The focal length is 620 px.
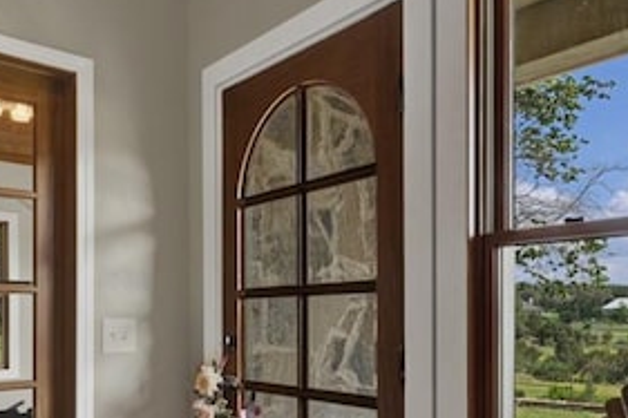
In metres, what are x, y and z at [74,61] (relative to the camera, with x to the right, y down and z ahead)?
(-0.91, -0.54, 2.51)

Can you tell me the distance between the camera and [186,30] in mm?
2867

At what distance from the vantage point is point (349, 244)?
202cm

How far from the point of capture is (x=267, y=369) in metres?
2.28

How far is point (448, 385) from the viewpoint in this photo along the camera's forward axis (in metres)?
1.60

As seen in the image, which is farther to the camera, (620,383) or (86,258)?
(86,258)

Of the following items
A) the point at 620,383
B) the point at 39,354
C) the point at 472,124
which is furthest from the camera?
the point at 39,354

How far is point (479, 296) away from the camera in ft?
5.22

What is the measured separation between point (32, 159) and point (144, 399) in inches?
40.8

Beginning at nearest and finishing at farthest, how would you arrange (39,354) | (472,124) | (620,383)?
(620,383) → (472,124) → (39,354)

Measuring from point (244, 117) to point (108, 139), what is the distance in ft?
1.83

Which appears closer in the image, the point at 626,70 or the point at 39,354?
the point at 626,70

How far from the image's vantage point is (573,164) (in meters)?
1.55

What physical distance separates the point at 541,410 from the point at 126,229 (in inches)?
68.9

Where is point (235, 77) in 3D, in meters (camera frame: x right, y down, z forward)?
(-0.30, -0.49, 2.54)

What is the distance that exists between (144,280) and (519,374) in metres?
1.61

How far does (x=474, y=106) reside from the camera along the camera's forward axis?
167 cm

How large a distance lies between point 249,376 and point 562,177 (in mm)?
1394

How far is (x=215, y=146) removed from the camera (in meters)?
2.62

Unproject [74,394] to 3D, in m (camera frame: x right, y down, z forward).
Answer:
(-0.91, 0.72, 2.30)

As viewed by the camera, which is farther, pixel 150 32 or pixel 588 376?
pixel 150 32

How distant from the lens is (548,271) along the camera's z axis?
5.03ft

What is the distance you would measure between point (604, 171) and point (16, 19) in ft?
6.82
